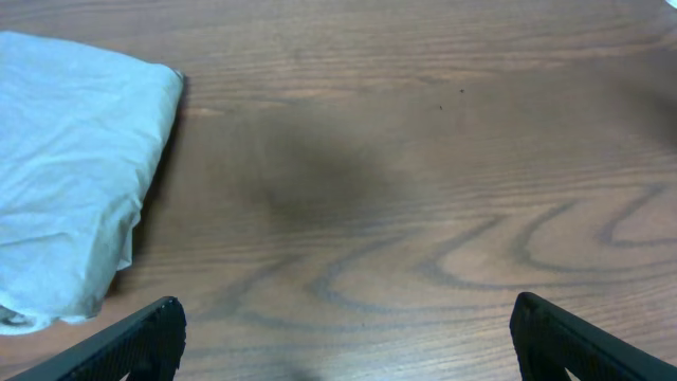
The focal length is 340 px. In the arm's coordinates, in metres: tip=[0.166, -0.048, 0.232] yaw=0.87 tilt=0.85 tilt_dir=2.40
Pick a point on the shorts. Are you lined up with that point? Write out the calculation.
Shorts: pixel (63, 181)
Spot straight below the gripper: (328, 327)
Offset right in the image ≈ -0.228 m
Offset up in the image ≈ 0.112 m
Image right, in the arm's axes = (cos(yaw), sin(yaw)) = (cos(0.87), sin(0.87)) = (0.645, 0.764)
Image up, in the arm's axes = (-sin(yaw), cos(yaw)) = (-0.764, 0.645)
Move = offset right × image right + offset up × image up = -0.228 × (0.645, 0.764) + 0.112 × (-0.764, 0.645) = (-0.233, -0.102) m
Target = tip + move = (0.166, -0.048) + (-0.233, -0.102) = (-0.067, -0.150) m
Distance to move = √((-0.233)² + (-0.102)²) = 0.254 m
Lined up (within 0.02 m)? 0.254 ≥ 0.02, so no
